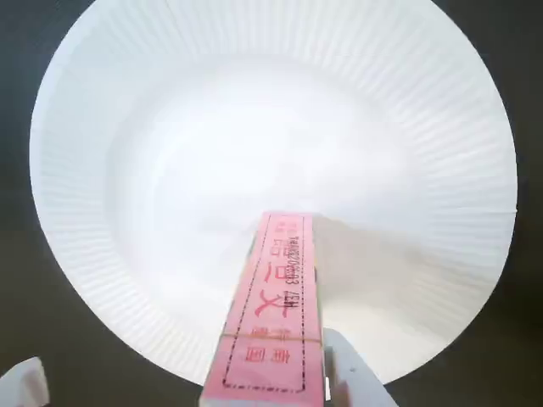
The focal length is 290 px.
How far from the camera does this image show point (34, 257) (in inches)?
5.72

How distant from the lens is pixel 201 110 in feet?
0.352

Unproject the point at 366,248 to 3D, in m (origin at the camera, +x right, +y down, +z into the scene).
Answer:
(0.048, 0.011, 0.120)

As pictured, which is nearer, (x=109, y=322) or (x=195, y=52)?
(x=195, y=52)

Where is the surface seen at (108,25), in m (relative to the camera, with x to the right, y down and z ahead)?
(-0.045, -0.063, 0.094)

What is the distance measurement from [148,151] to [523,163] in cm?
13.5

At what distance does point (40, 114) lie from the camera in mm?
107

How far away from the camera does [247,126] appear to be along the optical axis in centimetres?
10.8

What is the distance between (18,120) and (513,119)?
0.183 metres

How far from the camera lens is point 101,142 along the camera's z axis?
4.44 inches

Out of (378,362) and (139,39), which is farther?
(378,362)

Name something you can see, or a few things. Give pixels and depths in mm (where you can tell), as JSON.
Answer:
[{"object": "pink box", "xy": [273, 314]}, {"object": "white dish", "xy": [170, 102], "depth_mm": 107}]

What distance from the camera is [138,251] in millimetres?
130

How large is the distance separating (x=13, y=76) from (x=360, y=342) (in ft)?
0.591

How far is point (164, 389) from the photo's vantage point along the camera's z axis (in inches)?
6.61

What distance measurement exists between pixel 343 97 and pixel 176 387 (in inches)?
6.53

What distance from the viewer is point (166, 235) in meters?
0.127
